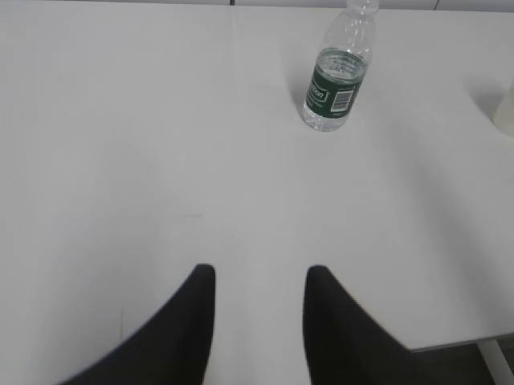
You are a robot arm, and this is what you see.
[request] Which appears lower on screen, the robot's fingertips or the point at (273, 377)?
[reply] In the image, the point at (273, 377) appears lower than the robot's fingertips.
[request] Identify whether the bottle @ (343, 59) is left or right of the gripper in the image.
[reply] Pretty sure it's right.
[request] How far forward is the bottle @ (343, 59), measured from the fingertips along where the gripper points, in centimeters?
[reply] 34.0 cm more.
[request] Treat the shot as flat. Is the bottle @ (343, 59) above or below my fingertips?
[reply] The bottle @ (343, 59) appears above the fingertips in the shot.
